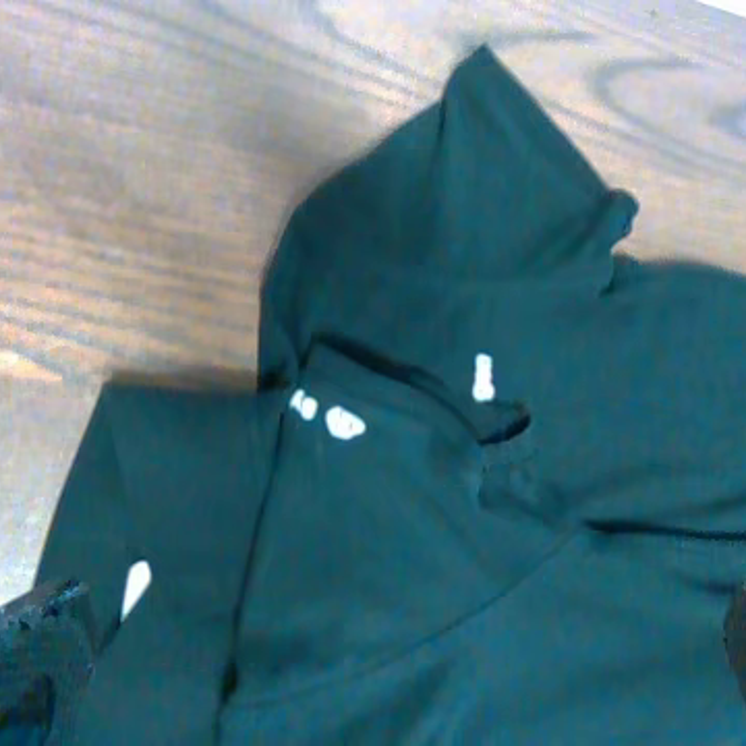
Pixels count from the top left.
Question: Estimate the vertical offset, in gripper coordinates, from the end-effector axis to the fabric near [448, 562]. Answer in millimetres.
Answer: Shift 164 millimetres down.

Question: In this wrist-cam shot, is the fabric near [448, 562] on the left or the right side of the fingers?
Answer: It's right for the fabric near [448, 562].

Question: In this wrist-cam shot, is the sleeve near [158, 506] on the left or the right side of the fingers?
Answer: It's left for the sleeve near [158, 506].

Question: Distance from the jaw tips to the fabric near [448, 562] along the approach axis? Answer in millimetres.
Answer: 194 millimetres more.

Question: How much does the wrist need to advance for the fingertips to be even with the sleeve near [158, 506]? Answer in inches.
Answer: About 6.9 inches along the axis.

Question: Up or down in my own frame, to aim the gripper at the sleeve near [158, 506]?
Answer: Move down.

